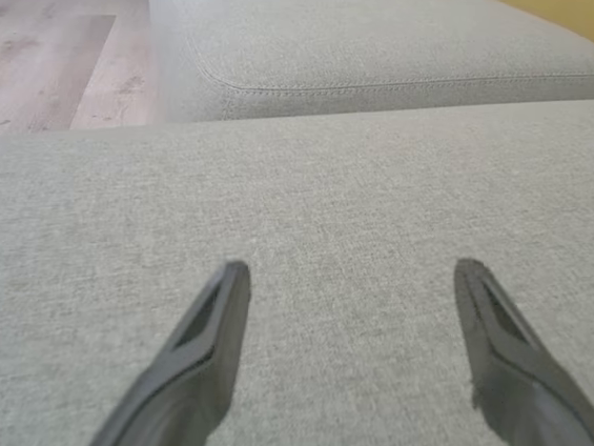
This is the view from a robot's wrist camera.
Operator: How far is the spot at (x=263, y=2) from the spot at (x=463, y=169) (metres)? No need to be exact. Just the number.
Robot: 0.51
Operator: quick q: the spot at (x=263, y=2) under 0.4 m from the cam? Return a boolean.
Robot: False
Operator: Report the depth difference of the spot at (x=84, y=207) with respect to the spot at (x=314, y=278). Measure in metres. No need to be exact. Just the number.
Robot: 0.04
